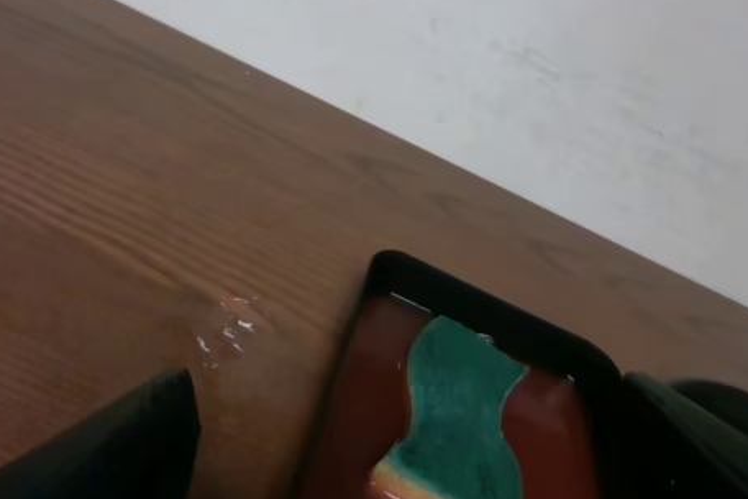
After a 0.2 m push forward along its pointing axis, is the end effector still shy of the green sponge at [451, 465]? Nope
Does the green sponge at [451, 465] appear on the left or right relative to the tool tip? Right, no doubt.
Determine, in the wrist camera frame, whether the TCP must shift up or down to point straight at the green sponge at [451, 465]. Down from the camera's view.
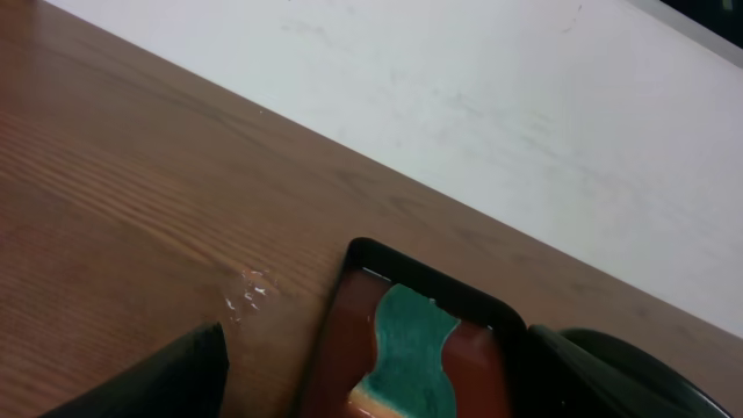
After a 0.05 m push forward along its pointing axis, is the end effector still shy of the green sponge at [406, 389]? Yep
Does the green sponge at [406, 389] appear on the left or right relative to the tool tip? Right, no doubt.
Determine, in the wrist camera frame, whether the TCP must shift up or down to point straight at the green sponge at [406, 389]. Down from the camera's view.
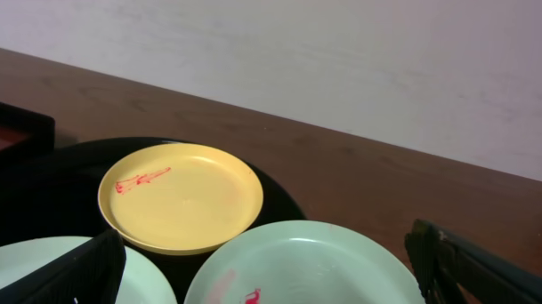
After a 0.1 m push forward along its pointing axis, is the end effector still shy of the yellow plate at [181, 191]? Yep
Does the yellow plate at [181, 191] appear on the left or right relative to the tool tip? Left, no doubt.
